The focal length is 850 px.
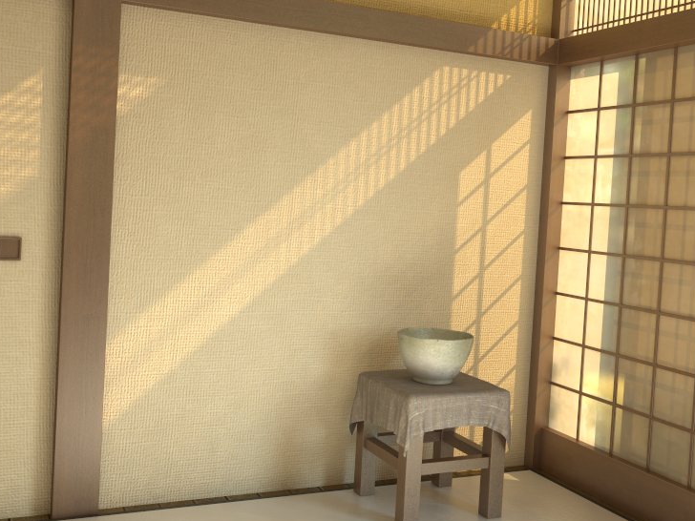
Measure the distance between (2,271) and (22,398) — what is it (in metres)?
0.55

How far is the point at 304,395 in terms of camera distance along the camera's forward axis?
4189 millimetres

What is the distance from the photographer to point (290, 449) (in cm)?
418

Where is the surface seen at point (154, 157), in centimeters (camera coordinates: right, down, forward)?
(-86, -46, 379)

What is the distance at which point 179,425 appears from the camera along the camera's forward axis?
3945 mm

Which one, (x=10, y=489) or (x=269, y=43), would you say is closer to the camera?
(x=10, y=489)

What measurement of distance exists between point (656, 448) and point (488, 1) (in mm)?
2408

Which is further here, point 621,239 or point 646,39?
point 621,239

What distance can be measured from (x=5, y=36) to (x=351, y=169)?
166cm

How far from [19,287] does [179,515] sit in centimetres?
120

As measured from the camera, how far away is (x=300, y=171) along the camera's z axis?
4.07 m

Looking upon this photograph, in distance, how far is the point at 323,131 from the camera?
4.10m

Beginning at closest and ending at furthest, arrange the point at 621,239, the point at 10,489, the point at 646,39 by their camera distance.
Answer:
the point at 10,489, the point at 646,39, the point at 621,239

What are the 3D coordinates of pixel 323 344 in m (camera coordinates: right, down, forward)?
(-0.12, 0.42, 4.20)

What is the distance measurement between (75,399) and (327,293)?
126 cm

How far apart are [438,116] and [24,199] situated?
6.72 feet

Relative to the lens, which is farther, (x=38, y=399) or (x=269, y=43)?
(x=269, y=43)

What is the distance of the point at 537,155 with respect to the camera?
4.63m

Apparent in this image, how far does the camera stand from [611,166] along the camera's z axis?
14.1 ft

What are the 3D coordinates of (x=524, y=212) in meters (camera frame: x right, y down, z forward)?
(0.98, -0.27, 4.63)

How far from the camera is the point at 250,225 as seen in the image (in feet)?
13.1

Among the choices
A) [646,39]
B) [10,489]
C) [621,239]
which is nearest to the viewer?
[10,489]

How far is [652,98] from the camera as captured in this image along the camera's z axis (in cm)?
403
